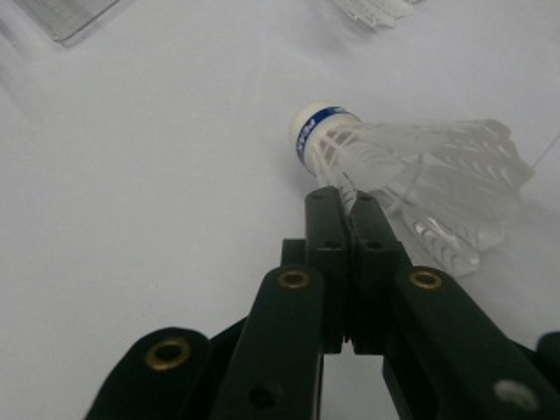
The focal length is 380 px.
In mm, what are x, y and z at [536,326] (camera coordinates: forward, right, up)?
(110, 78, -36)

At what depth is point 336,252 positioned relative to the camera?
3.08 inches

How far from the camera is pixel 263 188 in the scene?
0.516 feet

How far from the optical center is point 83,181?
186 millimetres

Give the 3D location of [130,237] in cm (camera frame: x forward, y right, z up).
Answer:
(16.4, -6.2, -1.1)

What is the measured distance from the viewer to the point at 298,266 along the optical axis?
0.254 feet

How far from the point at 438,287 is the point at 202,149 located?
131 mm

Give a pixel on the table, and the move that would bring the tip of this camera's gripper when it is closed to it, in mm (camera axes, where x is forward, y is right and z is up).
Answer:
[114, 217], offset (60, -89, 3)

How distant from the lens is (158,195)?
170mm

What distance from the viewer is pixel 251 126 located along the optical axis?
0.568 ft

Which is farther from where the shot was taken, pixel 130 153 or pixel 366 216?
pixel 130 153

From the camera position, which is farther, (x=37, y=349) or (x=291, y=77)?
(x=291, y=77)

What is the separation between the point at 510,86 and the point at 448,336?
13.4 cm

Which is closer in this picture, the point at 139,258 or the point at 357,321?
the point at 357,321

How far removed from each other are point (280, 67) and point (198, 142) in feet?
0.18

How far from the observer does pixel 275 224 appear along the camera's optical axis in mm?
148

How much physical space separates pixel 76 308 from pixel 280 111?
118 mm

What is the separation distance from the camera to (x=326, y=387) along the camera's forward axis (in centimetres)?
11.9
